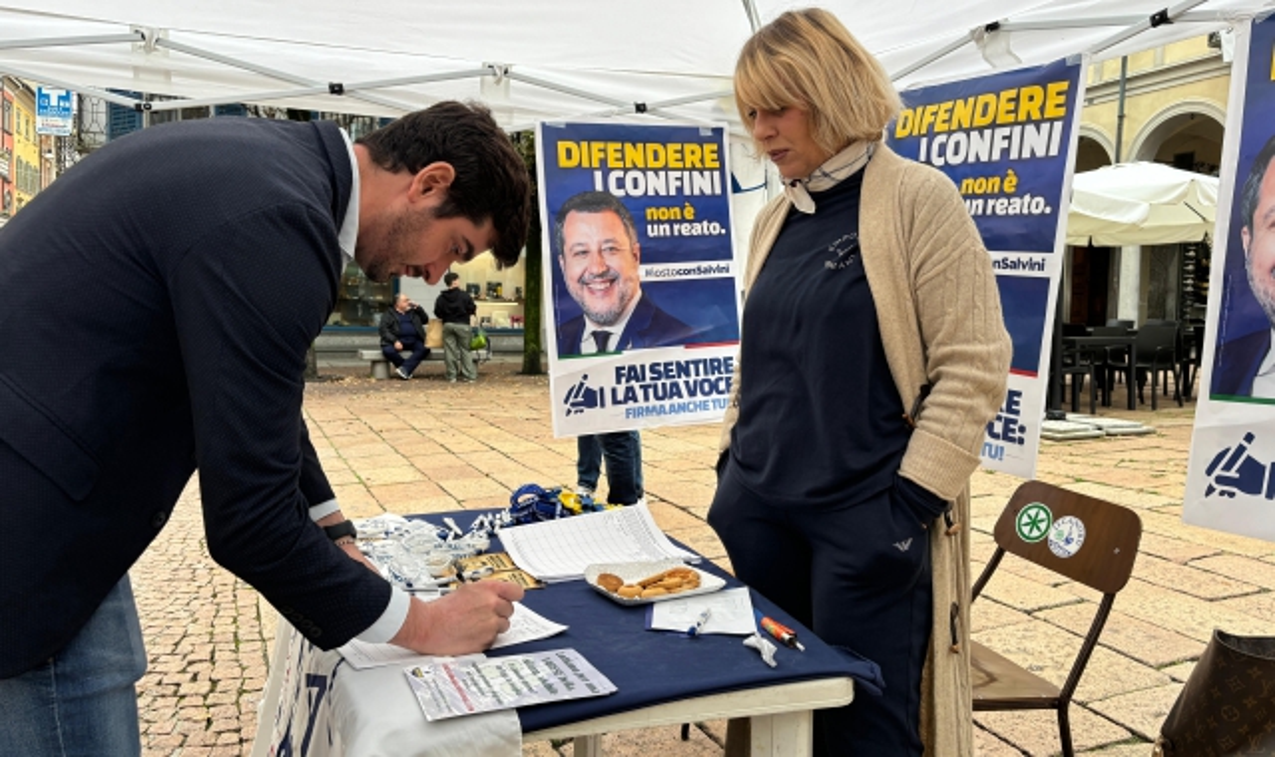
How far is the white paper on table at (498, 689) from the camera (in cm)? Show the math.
Opposite edges: (414, 696), (596, 668)
Physical size across the view ≈ 25.3 cm
Apparent size = √((596 − 414)² + (696 − 668)²) = 184 px
Focal length ≈ 970 px
Depth = focal length × physical size ÷ apparent size = 970 × 25.3 ÷ 184 = 133.4 cm
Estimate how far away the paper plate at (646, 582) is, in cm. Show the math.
Opposite edges: (592, 588), (721, 577)
Physical size across the view ≈ 24.4 cm
Apparent size = √((721 − 592)² + (588 − 577)²) = 129 px
Depth = focal length × physical size ÷ apparent size = 970 × 24.4 ÷ 129 = 183.5 cm
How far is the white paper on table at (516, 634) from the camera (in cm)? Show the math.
Opposite edges: (343, 659), (548, 619)
Physical size across the view ≈ 31.6 cm
Apparent size = √((548 − 343)² + (659 − 619)²) = 209 px
Depth = focal length × physical size ÷ apparent size = 970 × 31.6 ÷ 209 = 146.7 cm
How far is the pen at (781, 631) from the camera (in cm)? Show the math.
Opposite edges: (759, 620), (804, 646)
Physical size across the view ≈ 8.1 cm
Apparent size = √((804 − 759)² + (646 − 620)²) = 52 px
Depth = focal length × physical size ÷ apparent size = 970 × 8.1 ÷ 52 = 151.1 cm
